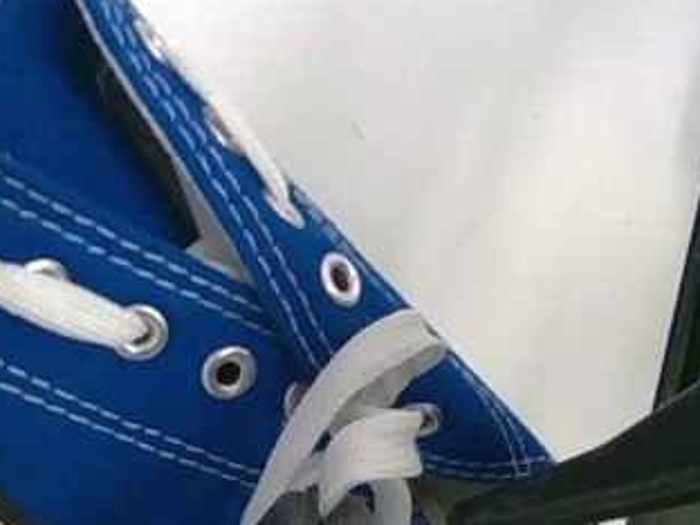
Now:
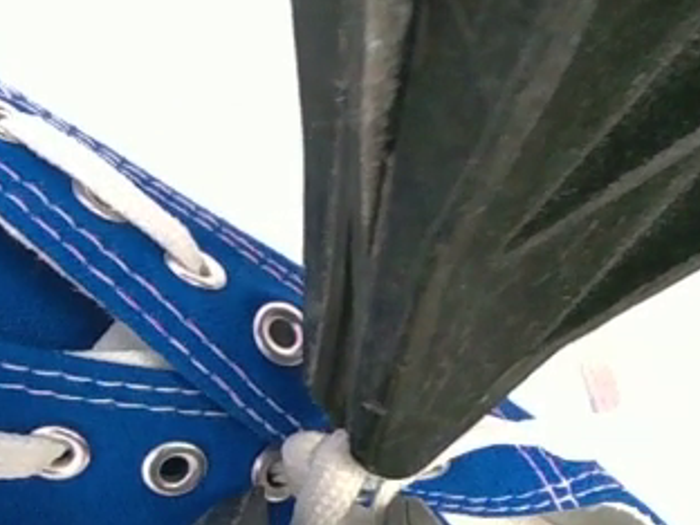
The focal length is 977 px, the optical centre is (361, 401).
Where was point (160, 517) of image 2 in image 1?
[204, 416]
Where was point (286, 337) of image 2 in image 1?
[341, 283]
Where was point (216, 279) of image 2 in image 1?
[298, 221]
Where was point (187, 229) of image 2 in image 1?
[280, 175]
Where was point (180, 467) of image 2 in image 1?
[233, 373]
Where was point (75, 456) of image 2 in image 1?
[153, 339]
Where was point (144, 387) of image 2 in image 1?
[225, 292]
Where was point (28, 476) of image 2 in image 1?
[112, 347]
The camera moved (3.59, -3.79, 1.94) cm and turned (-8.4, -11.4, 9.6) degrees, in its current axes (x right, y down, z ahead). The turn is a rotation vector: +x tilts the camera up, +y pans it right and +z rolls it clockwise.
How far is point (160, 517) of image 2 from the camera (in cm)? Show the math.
Match in image 1: (204, 416)
Lens distortion: small
With the camera's turn undone = (204, 416) rotated by (8.4, 11.4, -9.6) degrees = (391, 283)
Disparity in y = 283 - 517 = -234 px
Pixels from centre = 283 - 401 = -118 px
Depth = (focal length × move down - pixels from centre × move ahead) / disparity = (977 × (-3.79) - (-118) × 1.94) / (-234) = (-3702.83 - (-228.92)) / (-234) = -3473.91 / (-234) = 14.8 cm
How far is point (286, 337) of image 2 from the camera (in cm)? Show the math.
Match in image 1: (341, 283)
Lens distortion: small
With the camera's turn undone = (341, 283) rotated by (8.4, 11.4, -9.6) degrees = (506, 120)
Disparity in x = 506 - 286 = 220 px
Pixels from centre = 506 - 361 = 145 px
Depth = (focal length × move right - pixels from centre × move ahead) / disparity = (977 × 3.59 - 145 × 1.94) / 220 = (3507.43 - 281.3) / 220 = 3226.13 / 220 = 14.7 cm
